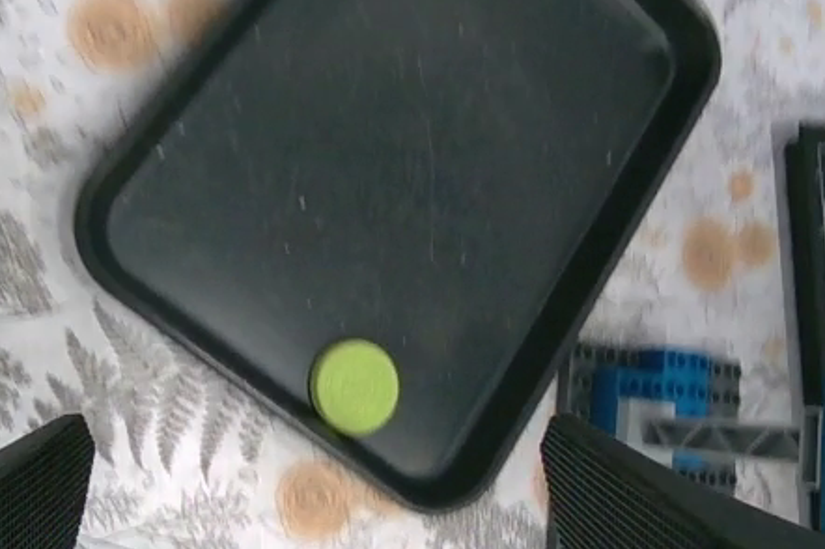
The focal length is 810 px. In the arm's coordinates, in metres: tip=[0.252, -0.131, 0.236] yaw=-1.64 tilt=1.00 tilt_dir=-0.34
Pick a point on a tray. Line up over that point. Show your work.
Tray: pixel (379, 178)
Spot straight below the gripper: (131, 398)
Gap right in the picture ≈ 0.122 m
Gap up in the picture ≈ 0.112 m
Picture right, in the arm's axes = (cos(yaw), sin(yaw)) = (cos(-1.64), sin(-1.64)) = (-0.069, -0.998)
Picture up, in the arm's axes = (-sin(yaw), cos(yaw)) = (0.998, -0.069)
Move = gap right * picture right + gap up * picture up = 0.122 * (-0.069, -0.998) + 0.112 * (0.998, -0.069) = (0.103, -0.129) m
Target = tip + move = (0.252, -0.131) + (0.103, -0.129) = (0.355, -0.260) m
Distance to move = sqrt(0.103^2 + (-0.129)^2) = 0.165 m
Lined up already (within 0.02 m)? 0.165 >= 0.02, so no
